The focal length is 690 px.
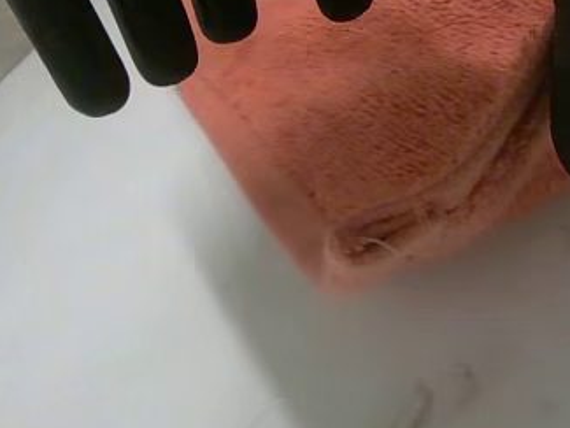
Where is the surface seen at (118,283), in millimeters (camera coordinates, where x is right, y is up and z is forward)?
(-64, -27, 273)

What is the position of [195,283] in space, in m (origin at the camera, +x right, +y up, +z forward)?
(-0.030, -0.023, 0.240)

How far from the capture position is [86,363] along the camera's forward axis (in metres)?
0.252

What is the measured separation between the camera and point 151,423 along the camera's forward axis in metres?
0.210

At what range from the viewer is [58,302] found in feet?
0.965

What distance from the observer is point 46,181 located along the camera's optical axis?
15.50 inches

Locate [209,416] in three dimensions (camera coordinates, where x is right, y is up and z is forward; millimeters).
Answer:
(-21, -56, 196)

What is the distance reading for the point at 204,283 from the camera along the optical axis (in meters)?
0.237

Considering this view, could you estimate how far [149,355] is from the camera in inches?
9.10

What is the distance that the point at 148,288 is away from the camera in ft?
0.843

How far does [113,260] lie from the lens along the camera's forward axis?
287 mm

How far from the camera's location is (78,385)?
0.247 meters
